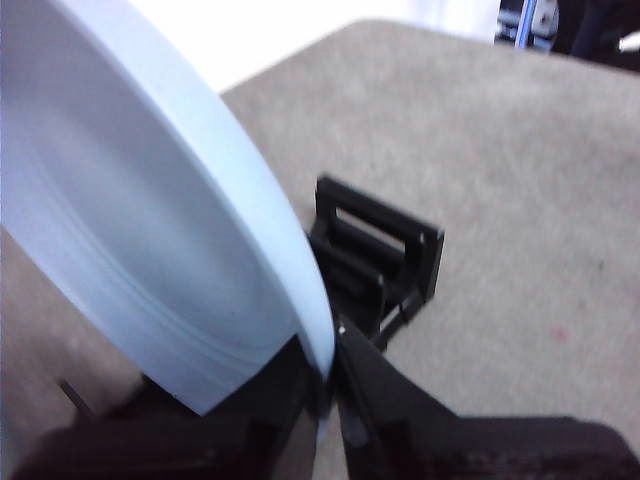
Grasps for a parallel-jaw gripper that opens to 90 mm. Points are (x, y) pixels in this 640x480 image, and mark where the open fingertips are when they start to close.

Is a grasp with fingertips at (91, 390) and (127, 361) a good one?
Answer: No

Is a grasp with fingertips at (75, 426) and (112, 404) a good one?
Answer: Yes

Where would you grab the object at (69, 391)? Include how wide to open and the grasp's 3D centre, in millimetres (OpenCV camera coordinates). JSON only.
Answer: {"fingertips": [[73, 430], [112, 398]], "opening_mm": 27, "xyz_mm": [-148, 110, 288]}

